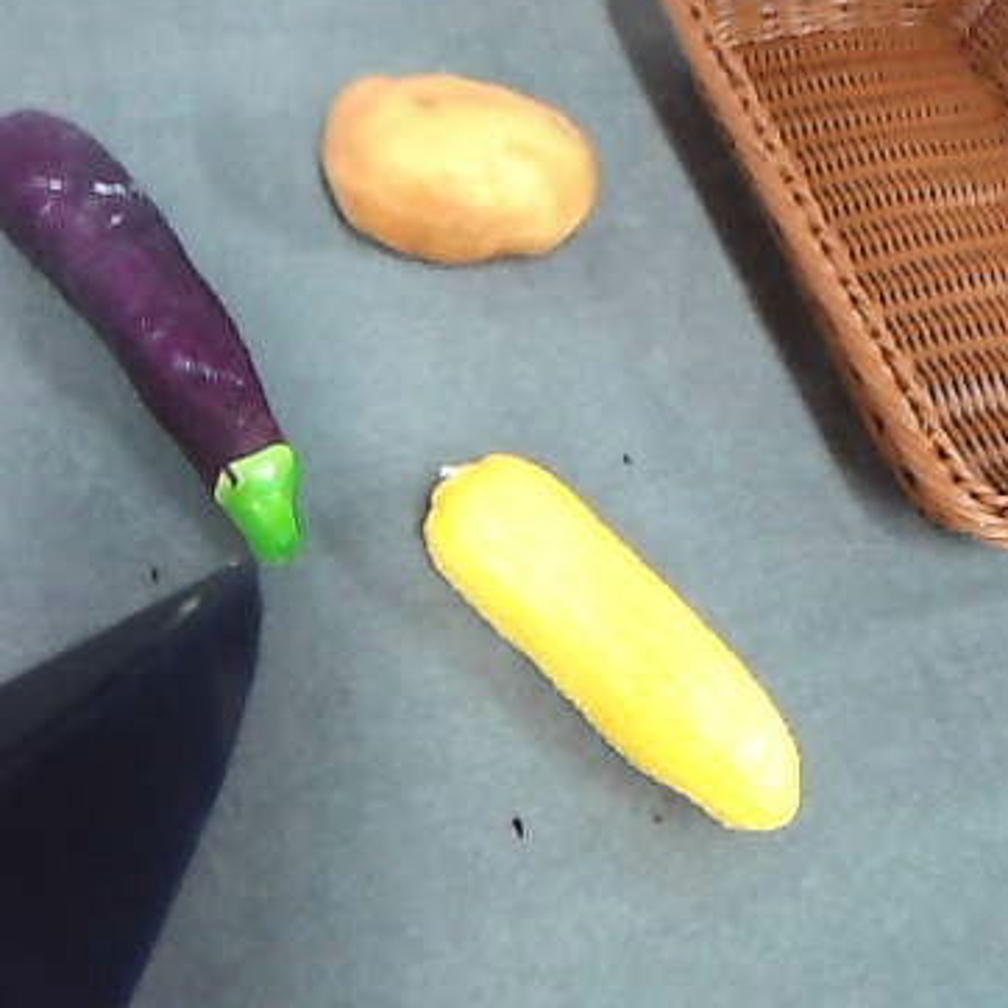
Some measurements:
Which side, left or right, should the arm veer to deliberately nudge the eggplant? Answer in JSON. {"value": "left"}
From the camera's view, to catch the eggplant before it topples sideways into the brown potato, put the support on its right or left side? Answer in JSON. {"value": "right"}
